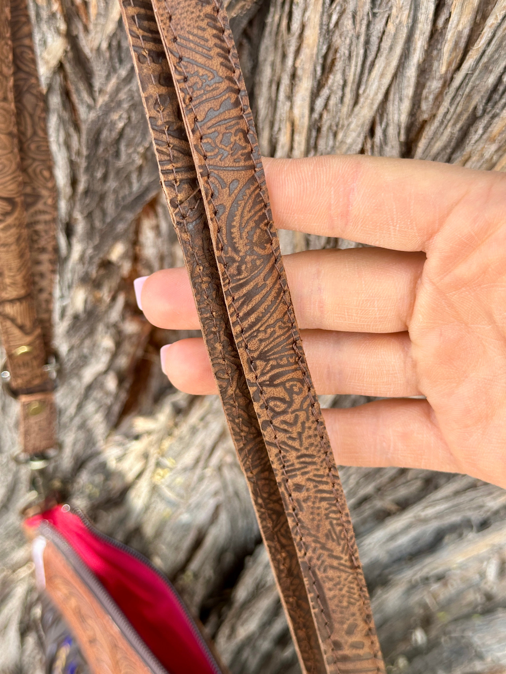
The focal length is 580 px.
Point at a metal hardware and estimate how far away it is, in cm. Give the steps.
Location: (37, 457)
Edge pixels: (15, 461), (59, 452)
Size in the image = √((59 − 15)² + (461 − 452)²) = 45 px
True size ≈ 1.9 cm
Distance = focal length × true size / size in the image = 580 × 1.9 / 45 = 24.5 cm
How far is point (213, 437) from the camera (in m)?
0.28
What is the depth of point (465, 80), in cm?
18.5
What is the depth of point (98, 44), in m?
0.21
